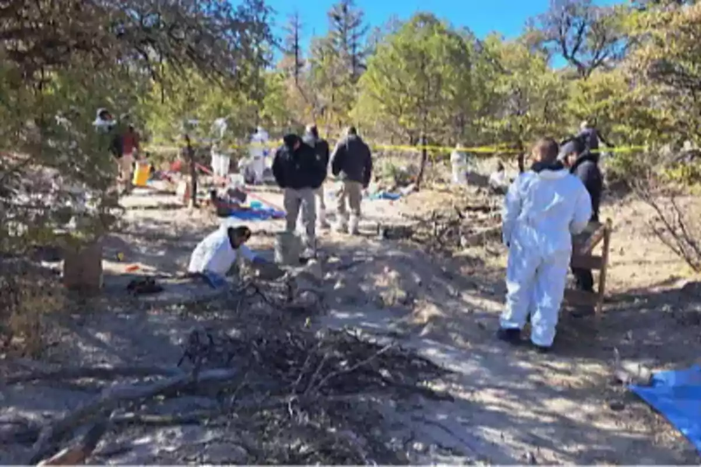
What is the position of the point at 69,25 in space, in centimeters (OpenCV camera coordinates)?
(-238, -176, 665)

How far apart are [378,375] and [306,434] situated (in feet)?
3.63

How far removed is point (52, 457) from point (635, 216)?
12096mm

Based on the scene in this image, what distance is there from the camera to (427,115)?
65.9 ft

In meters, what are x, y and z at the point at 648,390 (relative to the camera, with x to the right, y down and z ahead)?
(1.99, 1.05, 5.24)

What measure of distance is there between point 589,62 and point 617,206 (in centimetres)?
2419

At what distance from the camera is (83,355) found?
5918mm

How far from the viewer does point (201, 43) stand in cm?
809

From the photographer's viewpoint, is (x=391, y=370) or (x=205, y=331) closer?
(x=391, y=370)

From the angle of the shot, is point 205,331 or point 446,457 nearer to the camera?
point 446,457

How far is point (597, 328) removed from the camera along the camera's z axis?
6.86 m

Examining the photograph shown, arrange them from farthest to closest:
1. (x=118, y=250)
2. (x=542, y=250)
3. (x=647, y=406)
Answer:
1. (x=118, y=250)
2. (x=542, y=250)
3. (x=647, y=406)

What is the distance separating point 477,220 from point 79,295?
7.56 meters

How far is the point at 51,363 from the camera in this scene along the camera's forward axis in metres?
5.63

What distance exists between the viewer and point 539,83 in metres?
18.0

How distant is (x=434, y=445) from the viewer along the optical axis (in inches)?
175

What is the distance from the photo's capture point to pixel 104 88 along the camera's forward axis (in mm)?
5969

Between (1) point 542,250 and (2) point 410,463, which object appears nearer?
(2) point 410,463

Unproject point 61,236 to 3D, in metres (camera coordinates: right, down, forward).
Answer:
(-1.97, 0.02, 5.33)

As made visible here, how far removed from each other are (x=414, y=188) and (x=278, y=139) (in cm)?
679

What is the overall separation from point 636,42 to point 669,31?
130 cm

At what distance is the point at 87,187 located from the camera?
5.55m

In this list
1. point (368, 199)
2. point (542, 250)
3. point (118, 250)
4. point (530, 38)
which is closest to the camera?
point (542, 250)
